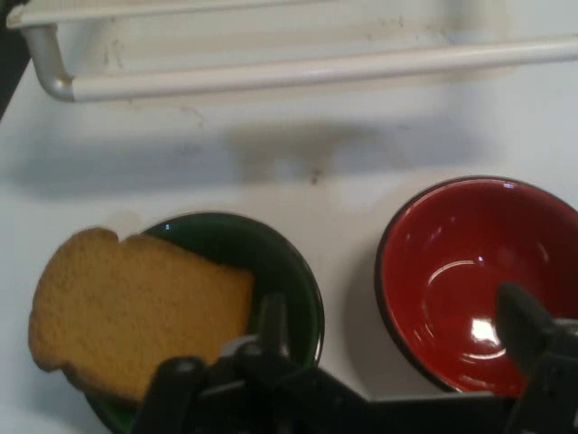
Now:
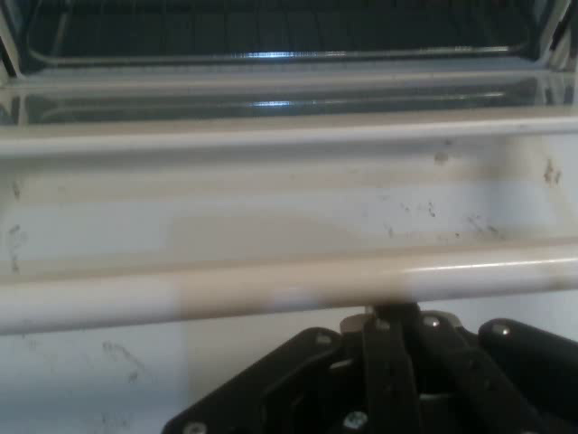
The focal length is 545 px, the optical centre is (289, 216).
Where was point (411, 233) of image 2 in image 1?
[383, 38]
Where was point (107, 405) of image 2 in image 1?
[186, 139]
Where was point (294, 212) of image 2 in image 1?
[302, 26]
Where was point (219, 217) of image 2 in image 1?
[250, 31]
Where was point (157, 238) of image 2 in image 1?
[208, 46]
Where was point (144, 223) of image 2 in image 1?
[199, 36]
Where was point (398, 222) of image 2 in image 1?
[375, 31]
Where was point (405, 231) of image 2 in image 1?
[379, 37]
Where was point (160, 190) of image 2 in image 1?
[208, 14]
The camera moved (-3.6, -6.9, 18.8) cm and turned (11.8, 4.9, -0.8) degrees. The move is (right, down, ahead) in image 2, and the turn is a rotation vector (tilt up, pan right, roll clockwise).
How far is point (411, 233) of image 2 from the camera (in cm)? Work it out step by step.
Match in image 1: (383, 38)
Lens distortion: small
With the camera's turn undone = (383, 38) rotated by (-11.8, -4.9, 0.8) degrees = (334, 158)
Disparity in x = 334 - 411 = -77 px
Pixels from centre = 334 - 289 = 45 px
Depth = (focal length * move right - pixels from centre * move ahead) / disparity = (545 * (-3.6) - 45 * 18.8) / (-77) = (-1962 - 846) / (-77) = -2808 / (-77) = 36.5 cm
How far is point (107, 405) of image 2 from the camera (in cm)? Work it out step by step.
Match in image 1: (186, 139)
Lens distortion: small
With the camera's turn undone = (186, 139) rotated by (-11.8, -4.9, 0.8) degrees = (138, 250)
Disparity in y = 250 - 405 = -155 px
Pixels from centre = 250 - 216 = 34 px
Depth = (focal length * move down - pixels from centre * move ahead) / disparity = (545 * (-6.9) - 34 * 18.8) / (-155) = (-3760.5 - 639.2) / (-155) = -4399.7 / (-155) = 28.4 cm
